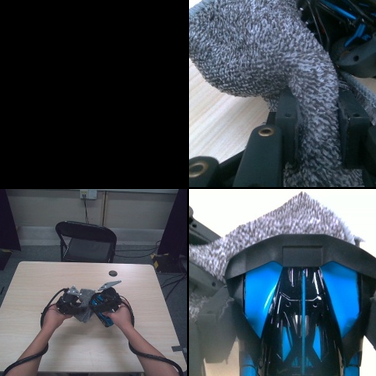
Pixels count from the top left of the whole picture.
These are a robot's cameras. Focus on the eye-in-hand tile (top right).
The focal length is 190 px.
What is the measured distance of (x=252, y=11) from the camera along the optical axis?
3.65 inches

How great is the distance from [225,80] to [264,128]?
0.04 m

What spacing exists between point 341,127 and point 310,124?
0.01m

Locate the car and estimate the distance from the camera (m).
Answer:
(354,16), 0.117 m

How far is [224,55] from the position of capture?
0.10 metres

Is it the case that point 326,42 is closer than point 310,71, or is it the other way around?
point 310,71

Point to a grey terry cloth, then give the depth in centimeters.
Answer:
(255, 50), 9.2 centimeters

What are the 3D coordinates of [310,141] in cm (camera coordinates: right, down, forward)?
(1.1, 1.9, 7.5)

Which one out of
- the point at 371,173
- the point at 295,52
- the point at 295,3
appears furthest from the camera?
the point at 295,3

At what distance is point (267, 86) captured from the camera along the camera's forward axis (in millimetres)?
103

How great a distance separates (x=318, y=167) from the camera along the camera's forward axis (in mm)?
72

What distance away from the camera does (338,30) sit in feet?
0.40

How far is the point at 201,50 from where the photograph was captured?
0.10 metres

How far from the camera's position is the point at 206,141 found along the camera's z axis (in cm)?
18.0

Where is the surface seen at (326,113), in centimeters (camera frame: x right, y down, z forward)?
(1.8, 0.8, 7.7)

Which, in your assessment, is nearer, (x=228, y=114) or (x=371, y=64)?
(x=371, y=64)

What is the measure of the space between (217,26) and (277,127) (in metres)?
0.06

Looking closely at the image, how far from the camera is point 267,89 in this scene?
10.6cm
